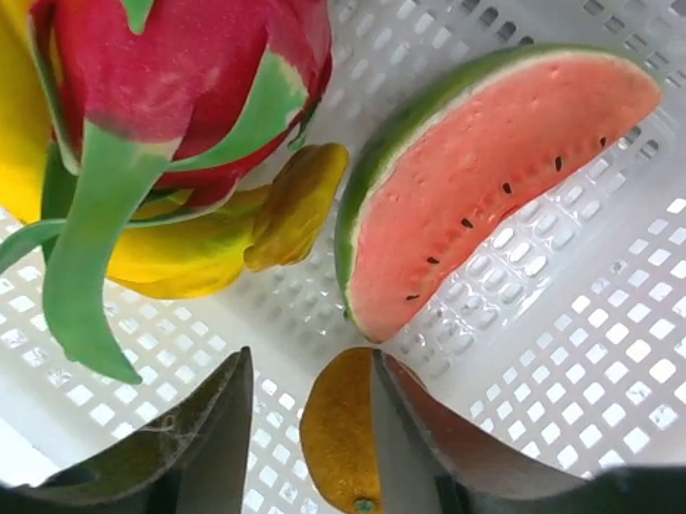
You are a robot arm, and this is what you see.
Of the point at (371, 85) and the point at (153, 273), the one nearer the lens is the point at (153, 273).
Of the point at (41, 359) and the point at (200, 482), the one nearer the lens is the point at (200, 482).
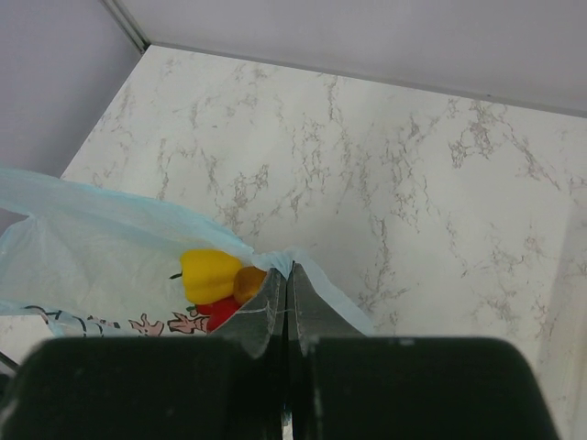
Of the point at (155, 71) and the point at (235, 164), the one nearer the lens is the point at (235, 164).
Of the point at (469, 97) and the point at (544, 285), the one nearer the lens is the point at (544, 285).
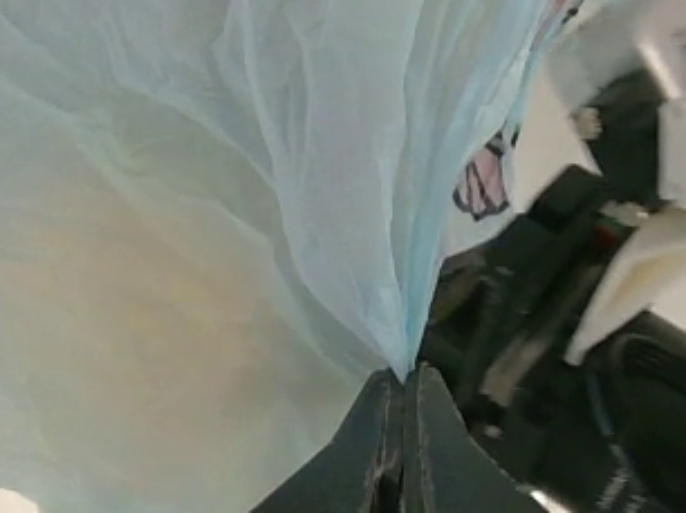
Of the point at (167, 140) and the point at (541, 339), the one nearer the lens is the point at (541, 339).
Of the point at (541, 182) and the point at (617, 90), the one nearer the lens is the point at (617, 90).
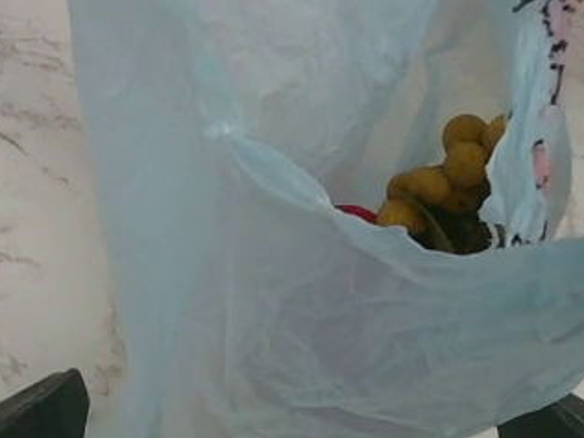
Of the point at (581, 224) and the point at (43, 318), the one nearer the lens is the point at (43, 318).
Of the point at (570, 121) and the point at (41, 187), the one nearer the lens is the point at (41, 187).
